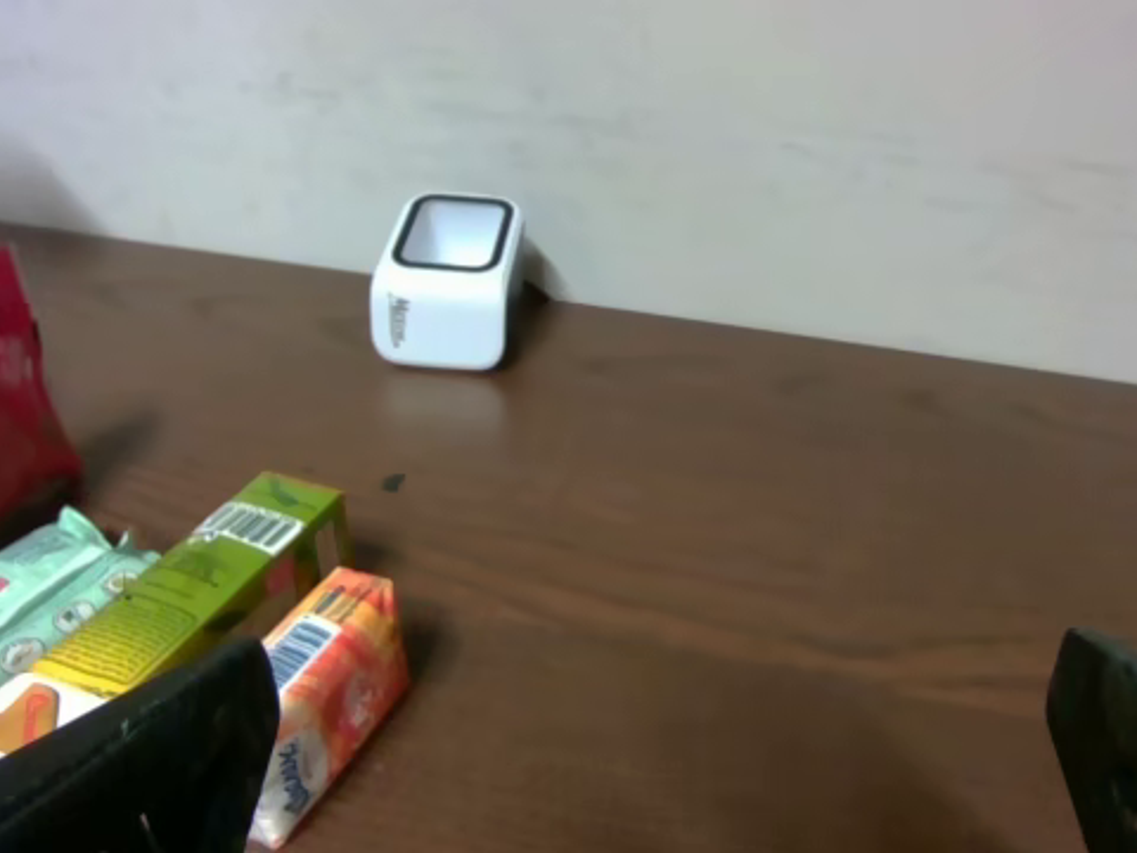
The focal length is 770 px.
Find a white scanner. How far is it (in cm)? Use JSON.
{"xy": [446, 285], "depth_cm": 48.4}
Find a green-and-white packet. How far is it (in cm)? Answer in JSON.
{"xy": [8, 607], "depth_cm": 26.5}
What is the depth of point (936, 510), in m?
0.41
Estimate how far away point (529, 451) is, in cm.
43.3
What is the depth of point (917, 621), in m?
0.34
